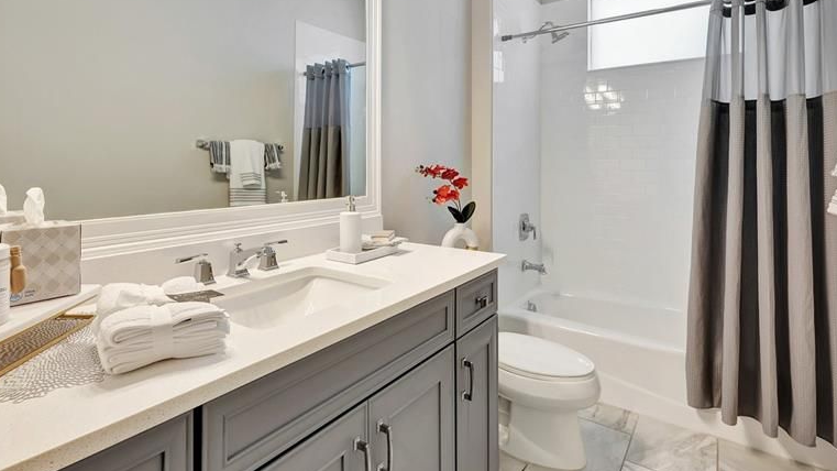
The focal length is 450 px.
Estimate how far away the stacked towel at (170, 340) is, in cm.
67.2
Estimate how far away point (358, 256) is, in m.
1.429
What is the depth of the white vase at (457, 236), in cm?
187.0
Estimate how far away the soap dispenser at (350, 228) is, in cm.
144.4
